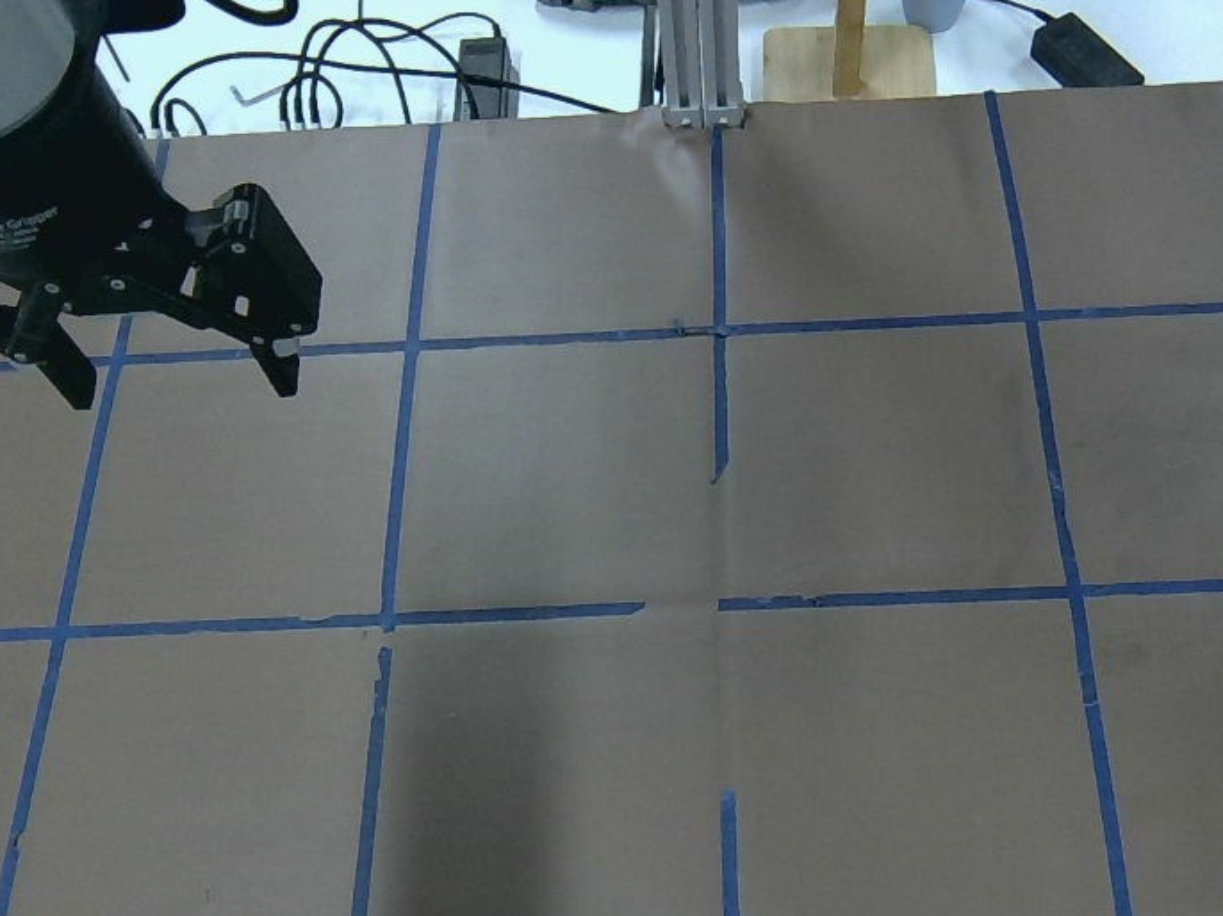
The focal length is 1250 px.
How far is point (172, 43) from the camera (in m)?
1.267
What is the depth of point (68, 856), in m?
0.833
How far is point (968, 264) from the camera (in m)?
0.991
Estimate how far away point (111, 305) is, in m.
0.490
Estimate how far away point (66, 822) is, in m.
0.842
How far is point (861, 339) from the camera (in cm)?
97.5
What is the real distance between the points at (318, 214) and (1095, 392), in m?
0.654
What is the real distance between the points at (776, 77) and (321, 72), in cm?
43.4
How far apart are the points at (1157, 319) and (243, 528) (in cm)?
71.4
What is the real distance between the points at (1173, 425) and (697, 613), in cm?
38.2
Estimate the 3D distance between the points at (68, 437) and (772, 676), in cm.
58.9
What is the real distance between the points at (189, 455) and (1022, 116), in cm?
73.5
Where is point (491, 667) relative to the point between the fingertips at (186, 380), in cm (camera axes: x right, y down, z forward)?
8.4, 13.9, 31.5
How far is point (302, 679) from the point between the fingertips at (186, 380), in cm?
35.8
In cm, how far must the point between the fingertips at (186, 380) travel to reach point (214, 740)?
37.6
